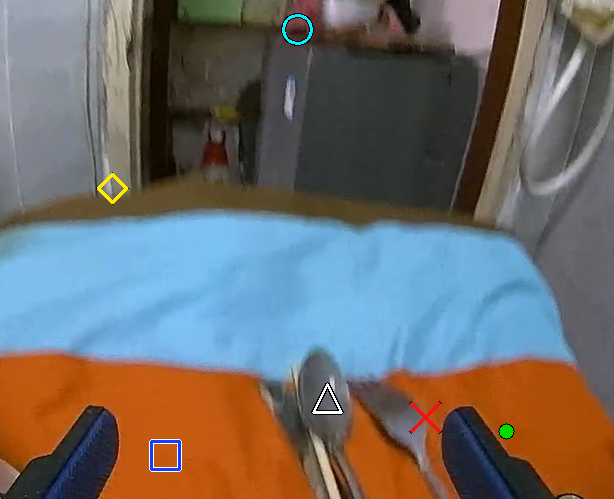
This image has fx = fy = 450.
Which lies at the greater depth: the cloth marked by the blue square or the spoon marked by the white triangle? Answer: the spoon
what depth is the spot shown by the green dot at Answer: approximately 23.6 cm
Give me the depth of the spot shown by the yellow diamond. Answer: approximately 69.2 cm
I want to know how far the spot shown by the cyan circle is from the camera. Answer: approximately 153.1 cm
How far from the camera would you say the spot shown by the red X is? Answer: approximately 23.9 cm
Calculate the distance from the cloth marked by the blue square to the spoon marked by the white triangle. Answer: approximately 8.8 cm
